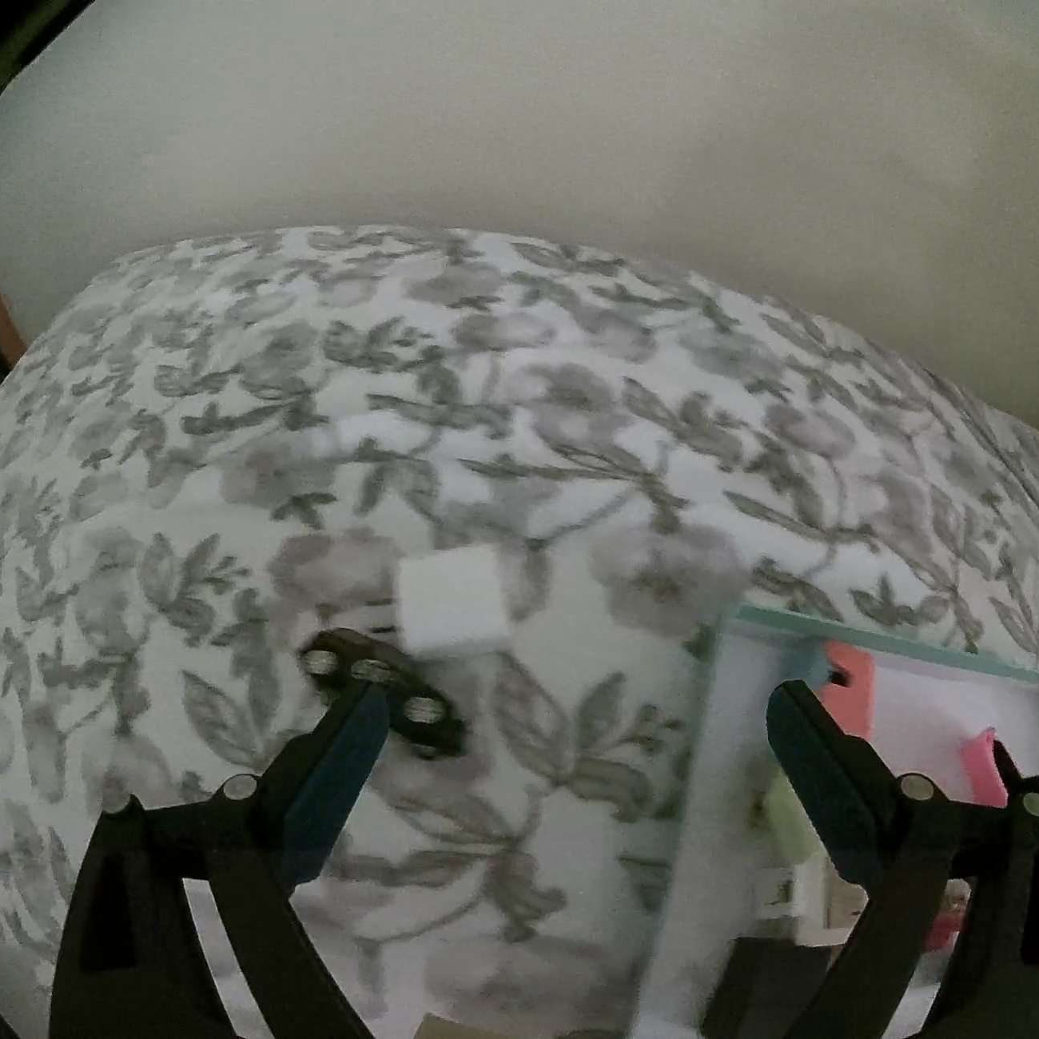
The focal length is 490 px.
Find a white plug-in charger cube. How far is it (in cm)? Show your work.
Position in the image: (449, 597)
Endpoints: (396, 612), (504, 594)
Size in pixels = sqrt((504 - 396)**2 + (612 - 594)**2) = 109 px
Real size ~ 4.3 cm
Depth = focal length * real size / size in pixels = 490 * 4.3 / 109 = 19.3 cm
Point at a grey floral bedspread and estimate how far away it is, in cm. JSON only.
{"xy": [201, 478], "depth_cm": 21.0}
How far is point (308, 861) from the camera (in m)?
0.06
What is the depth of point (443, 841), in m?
0.16
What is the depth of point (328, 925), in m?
0.14
